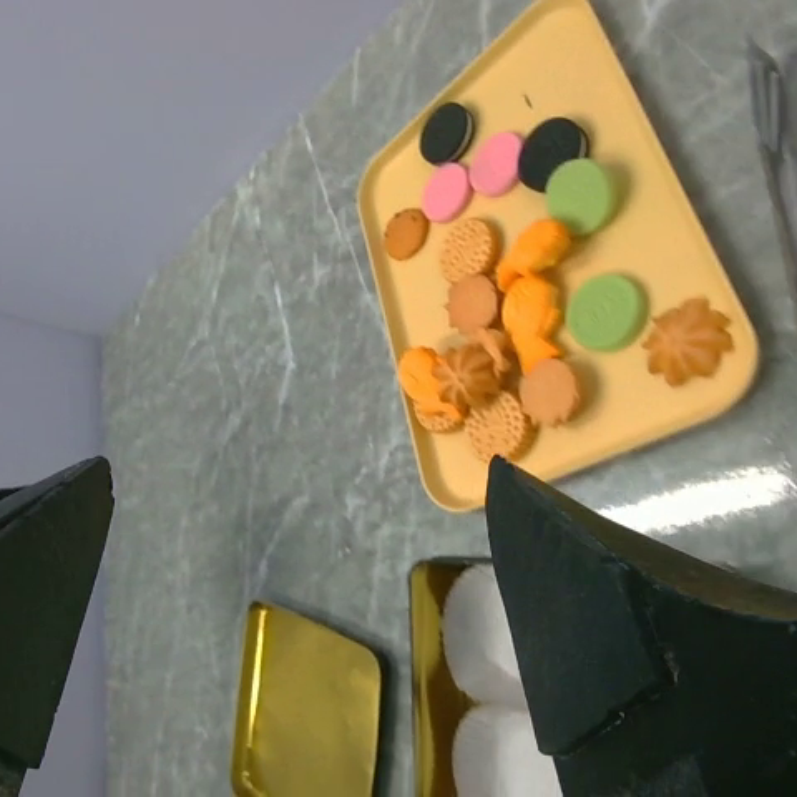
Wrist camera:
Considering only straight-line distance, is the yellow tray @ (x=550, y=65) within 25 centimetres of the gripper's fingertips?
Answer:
No.
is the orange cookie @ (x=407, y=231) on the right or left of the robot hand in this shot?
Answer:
Right.
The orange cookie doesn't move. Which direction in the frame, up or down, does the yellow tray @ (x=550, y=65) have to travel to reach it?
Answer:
Down.
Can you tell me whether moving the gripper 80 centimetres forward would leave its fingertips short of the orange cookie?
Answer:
No.
